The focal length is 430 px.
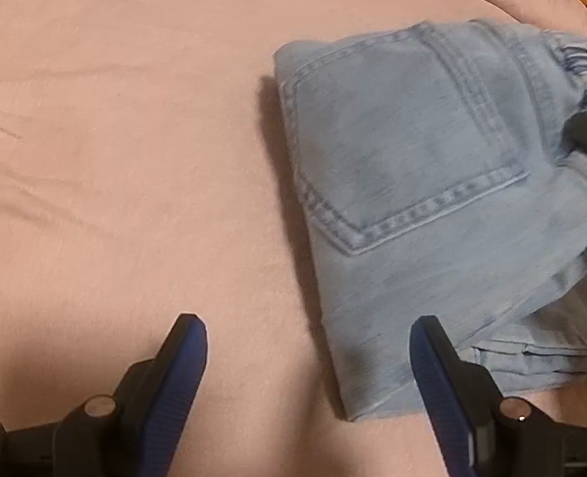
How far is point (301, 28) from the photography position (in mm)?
287

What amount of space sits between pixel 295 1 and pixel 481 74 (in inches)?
8.21

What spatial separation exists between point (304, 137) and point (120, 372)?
121 millimetres

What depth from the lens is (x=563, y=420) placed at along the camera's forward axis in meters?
0.197

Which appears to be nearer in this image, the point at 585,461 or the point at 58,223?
the point at 585,461

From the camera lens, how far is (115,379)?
5.39 inches

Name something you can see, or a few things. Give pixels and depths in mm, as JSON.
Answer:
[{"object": "pink bed sheet", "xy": [33, 150], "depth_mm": 165}]

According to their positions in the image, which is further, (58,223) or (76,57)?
(76,57)

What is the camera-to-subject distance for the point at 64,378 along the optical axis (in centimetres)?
13.0

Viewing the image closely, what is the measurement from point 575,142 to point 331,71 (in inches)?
4.57

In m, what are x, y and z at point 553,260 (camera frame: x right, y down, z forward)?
(0.102, 0.010, 0.146)

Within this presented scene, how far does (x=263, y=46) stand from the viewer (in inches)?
10.24

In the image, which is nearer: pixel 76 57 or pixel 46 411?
pixel 46 411

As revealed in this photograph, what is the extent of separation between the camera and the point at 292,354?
16.7 centimetres

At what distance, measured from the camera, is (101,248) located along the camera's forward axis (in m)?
0.158

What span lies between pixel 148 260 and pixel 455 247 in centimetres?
12.0

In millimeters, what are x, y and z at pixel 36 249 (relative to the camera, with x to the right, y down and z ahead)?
(-102, 6, 147)

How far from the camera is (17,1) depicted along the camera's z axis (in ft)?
0.666
